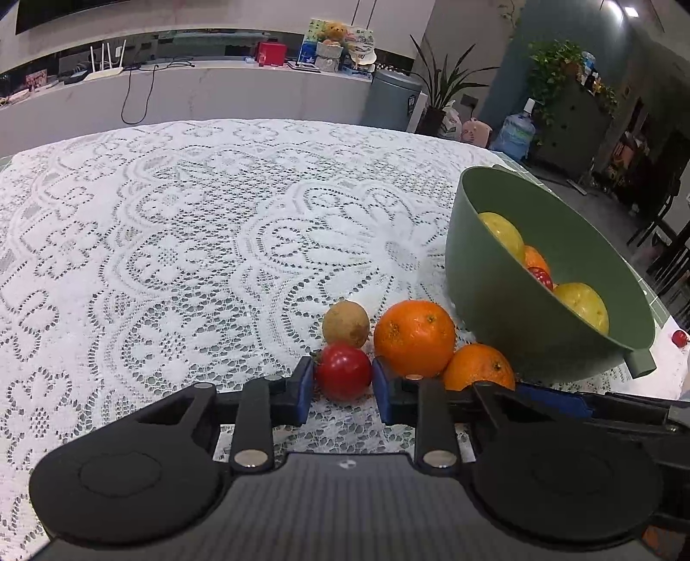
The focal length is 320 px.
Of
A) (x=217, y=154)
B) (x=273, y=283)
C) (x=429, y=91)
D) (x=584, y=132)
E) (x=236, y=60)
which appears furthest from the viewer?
(x=584, y=132)

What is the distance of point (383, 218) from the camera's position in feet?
0.96

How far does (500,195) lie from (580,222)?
0.09 meters

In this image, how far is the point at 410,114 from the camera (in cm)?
146.1

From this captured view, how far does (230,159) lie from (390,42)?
6.098 feet

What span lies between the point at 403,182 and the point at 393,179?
12mm

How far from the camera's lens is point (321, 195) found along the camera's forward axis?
0.971 ft

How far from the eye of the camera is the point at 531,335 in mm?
156

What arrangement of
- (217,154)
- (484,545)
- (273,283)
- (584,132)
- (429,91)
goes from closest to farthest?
(484,545), (273,283), (217,154), (429,91), (584,132)

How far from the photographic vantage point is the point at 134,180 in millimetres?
250

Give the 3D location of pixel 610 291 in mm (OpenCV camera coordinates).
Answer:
(245, 3, 225)

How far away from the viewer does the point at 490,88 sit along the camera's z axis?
77.00 inches

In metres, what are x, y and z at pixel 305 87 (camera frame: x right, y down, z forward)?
(-0.206, -0.998, 1.373)

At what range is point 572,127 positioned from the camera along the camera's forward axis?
84.32 inches

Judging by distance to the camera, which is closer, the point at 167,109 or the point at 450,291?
the point at 450,291

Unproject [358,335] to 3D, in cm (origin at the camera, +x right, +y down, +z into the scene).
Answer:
(0.6, 2.5, 16.9)

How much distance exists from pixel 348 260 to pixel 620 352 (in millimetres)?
196

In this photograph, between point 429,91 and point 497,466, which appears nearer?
point 497,466

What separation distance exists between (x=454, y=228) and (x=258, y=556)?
7.92 inches

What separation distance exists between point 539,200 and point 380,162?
207 mm

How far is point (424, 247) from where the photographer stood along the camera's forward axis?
276mm

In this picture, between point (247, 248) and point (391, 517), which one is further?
point (247, 248)

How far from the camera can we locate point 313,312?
0.20 m
